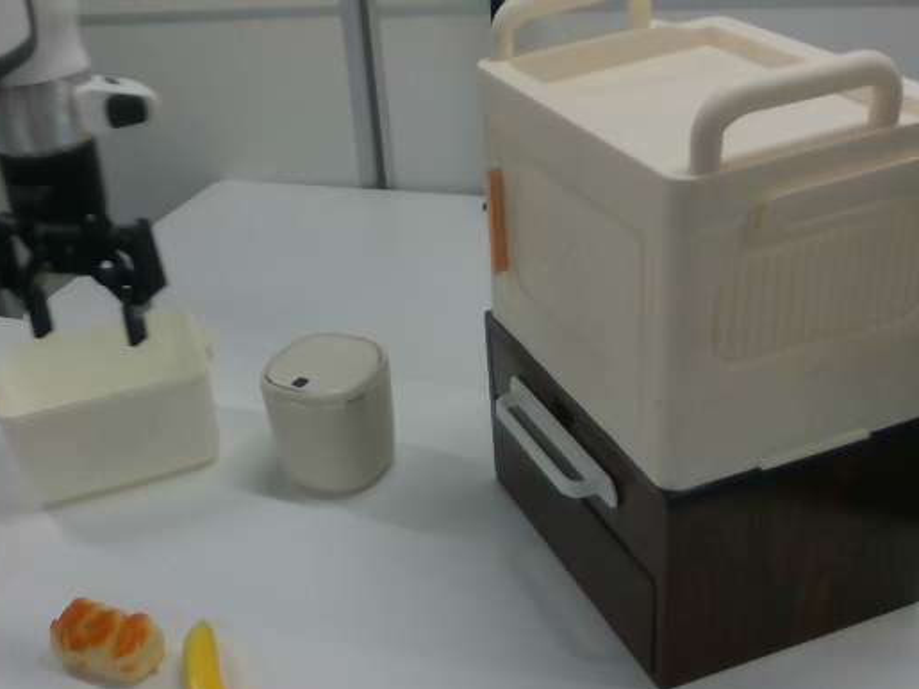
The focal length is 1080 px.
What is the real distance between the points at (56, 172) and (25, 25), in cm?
11.4
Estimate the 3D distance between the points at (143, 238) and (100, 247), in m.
0.035
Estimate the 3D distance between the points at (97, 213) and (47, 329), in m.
0.135
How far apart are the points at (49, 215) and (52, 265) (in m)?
0.062
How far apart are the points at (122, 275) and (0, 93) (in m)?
0.171
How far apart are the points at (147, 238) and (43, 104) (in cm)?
12.8
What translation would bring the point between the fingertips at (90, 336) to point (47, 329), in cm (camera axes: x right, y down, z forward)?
-4.0, -0.7, 1.4
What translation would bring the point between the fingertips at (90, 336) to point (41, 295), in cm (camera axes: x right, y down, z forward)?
-4.2, -3.5, 0.3
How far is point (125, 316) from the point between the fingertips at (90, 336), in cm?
5.5
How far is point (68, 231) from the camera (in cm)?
85.1
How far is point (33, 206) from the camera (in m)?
0.818
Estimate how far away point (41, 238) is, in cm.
86.1
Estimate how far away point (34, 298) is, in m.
0.909
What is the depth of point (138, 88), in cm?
82.0
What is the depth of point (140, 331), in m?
0.885
